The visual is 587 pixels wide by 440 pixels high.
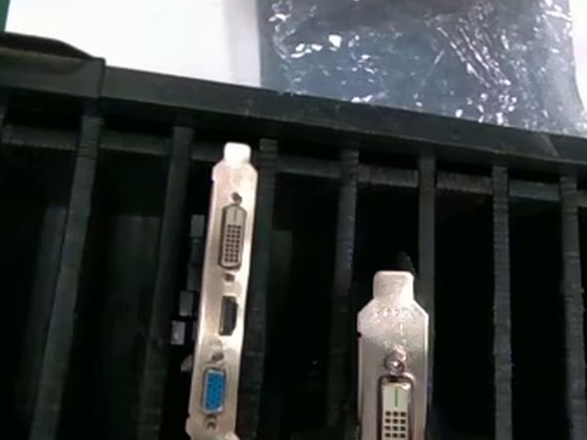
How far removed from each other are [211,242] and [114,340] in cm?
12.9

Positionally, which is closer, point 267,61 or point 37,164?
point 37,164

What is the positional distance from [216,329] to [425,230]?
0.349ft

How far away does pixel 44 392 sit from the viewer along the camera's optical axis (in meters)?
0.27

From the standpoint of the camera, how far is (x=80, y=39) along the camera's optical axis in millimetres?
437

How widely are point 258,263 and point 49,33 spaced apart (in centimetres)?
24.6

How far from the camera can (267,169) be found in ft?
0.99

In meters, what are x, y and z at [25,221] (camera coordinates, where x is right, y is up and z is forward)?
(-0.127, 0.000, 0.337)

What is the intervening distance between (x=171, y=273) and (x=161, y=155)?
0.178ft

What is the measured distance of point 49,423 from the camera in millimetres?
267

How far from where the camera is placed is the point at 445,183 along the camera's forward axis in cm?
32.8

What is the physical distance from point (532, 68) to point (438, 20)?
74 millimetres

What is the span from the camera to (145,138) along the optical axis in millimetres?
301

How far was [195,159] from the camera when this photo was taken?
30.2 centimetres

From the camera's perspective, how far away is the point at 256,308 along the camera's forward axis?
27.7 cm

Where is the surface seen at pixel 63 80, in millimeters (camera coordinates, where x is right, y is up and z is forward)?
(-89, 55, 271)

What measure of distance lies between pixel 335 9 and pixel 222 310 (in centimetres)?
25.5

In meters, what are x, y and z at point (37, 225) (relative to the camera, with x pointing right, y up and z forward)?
(-0.128, -0.002, 0.356)

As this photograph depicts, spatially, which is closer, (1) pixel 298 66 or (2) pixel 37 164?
(2) pixel 37 164

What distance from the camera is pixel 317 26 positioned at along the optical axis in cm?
44.2

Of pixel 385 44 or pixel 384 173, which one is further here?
pixel 385 44
